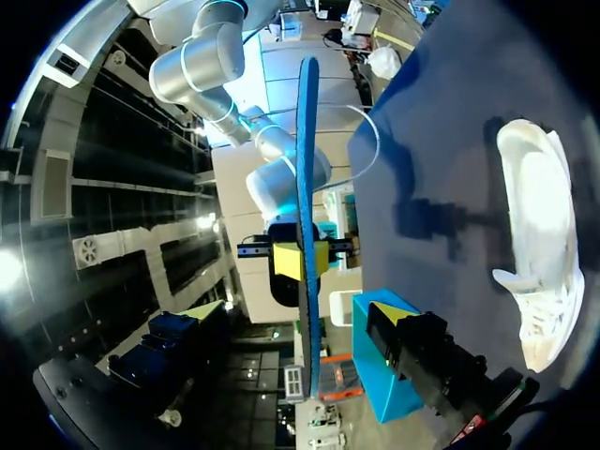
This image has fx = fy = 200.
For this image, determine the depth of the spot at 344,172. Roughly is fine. 201 cm
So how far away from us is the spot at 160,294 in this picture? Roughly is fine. 487 cm
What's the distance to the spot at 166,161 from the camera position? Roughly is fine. 532 cm
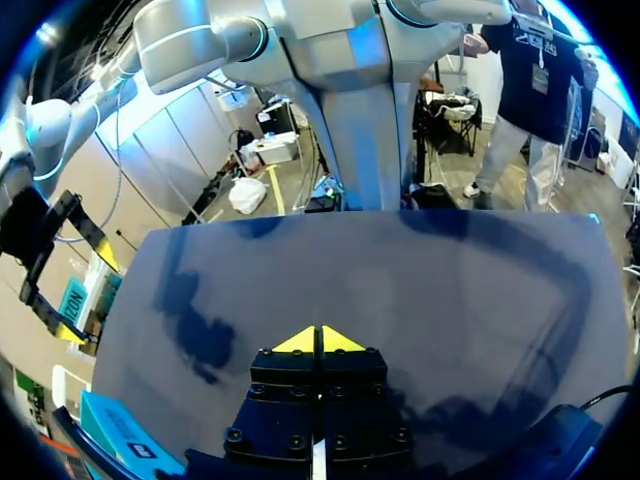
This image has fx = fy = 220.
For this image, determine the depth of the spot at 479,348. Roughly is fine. 24 cm
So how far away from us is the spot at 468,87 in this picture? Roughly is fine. 129 cm
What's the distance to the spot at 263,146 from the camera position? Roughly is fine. 222 cm
